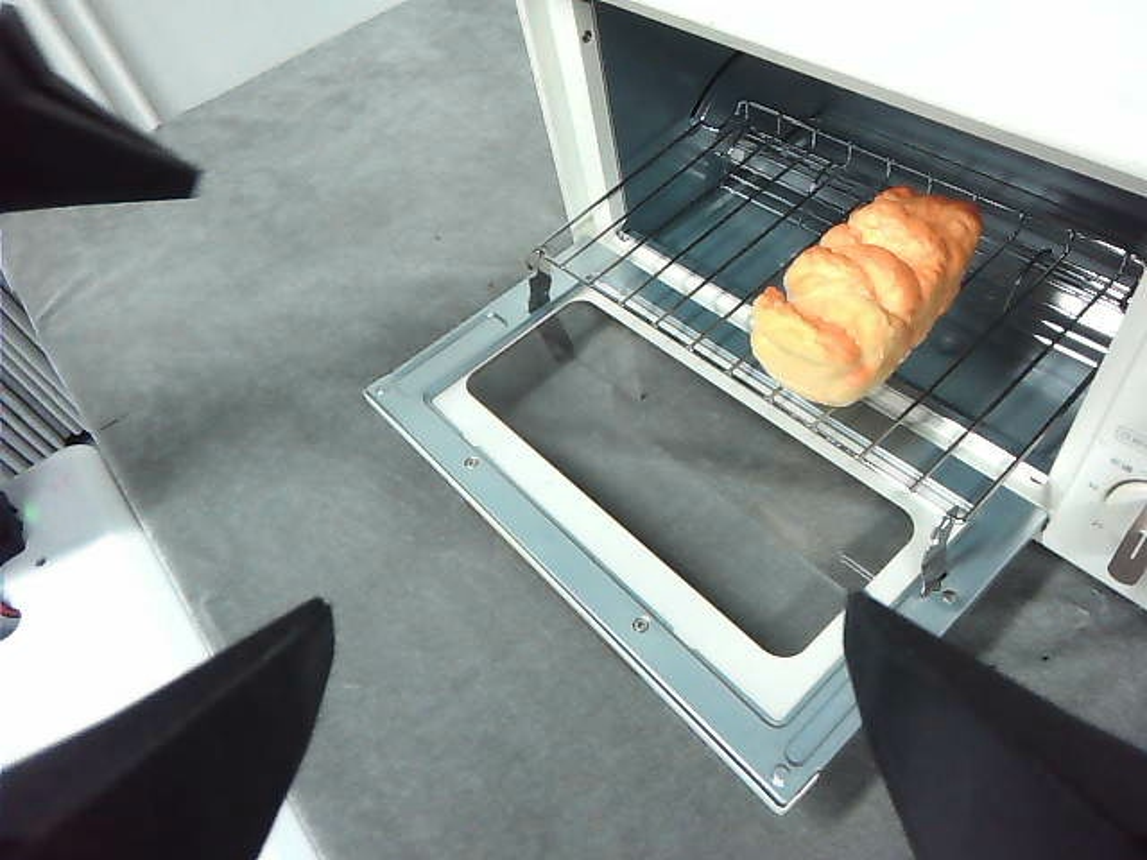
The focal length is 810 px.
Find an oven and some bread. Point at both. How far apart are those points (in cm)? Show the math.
Oven: pixel (703, 509), depth ≈ 40.7 cm
Bread: pixel (866, 294), depth ≈ 31.7 cm
Offset in the image plane ≈ 10.7 cm
Depth offset = 40.7 - 31.7 = 9.0 cm
Distance = √(offset in the image plane² + depth offset²) = √(10.7² + 9.0²) = 14.0 cm
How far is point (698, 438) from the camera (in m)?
0.434
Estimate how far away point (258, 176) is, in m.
0.662
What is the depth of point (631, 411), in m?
0.453
